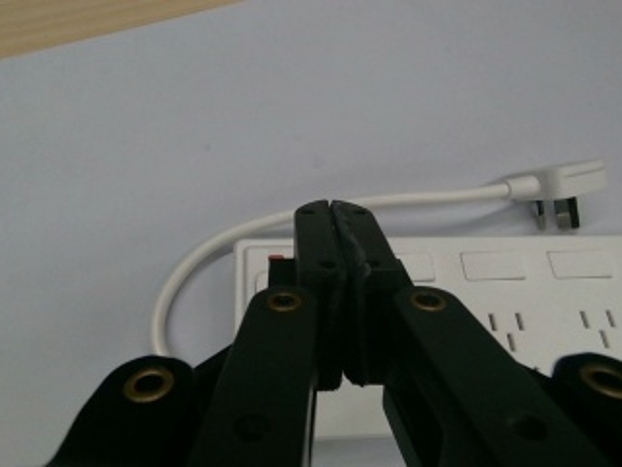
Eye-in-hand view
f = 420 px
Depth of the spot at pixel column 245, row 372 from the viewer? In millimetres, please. approx. 59 mm
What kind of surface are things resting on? They are resting on a plain, pale grey or white surface.
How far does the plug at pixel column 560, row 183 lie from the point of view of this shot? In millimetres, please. approx. 214 mm
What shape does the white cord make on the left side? A rounded curve
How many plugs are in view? Just one
